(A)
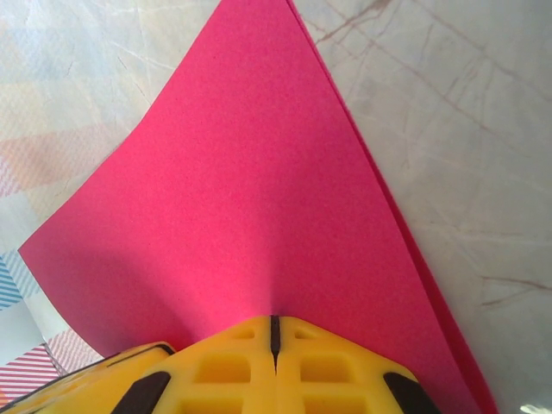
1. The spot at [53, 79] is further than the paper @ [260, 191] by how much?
about 2 in
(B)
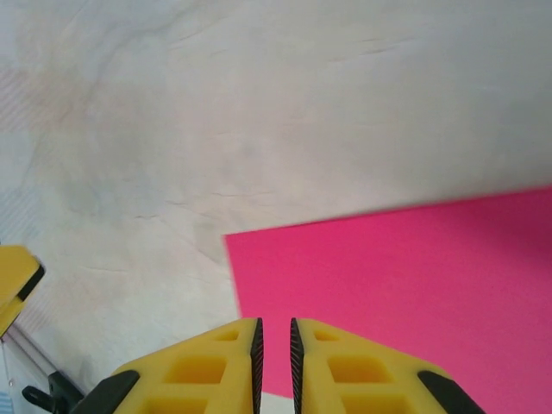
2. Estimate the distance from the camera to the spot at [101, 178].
about 11 in
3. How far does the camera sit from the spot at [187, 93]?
about 8 in
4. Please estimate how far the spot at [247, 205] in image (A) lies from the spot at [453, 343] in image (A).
about 2 in
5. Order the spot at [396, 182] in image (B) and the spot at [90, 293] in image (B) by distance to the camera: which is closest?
the spot at [396, 182] in image (B)
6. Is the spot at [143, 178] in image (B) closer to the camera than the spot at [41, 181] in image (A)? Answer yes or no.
no
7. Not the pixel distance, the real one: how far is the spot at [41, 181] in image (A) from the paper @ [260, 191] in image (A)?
about 7 in
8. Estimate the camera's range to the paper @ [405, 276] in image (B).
about 5 in
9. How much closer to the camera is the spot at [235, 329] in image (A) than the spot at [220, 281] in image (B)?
5 in
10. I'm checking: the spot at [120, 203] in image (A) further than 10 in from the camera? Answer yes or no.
no
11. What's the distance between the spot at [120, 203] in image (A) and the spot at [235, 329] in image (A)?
about 3 in
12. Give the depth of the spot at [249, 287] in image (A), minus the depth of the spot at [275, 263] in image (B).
-3 in
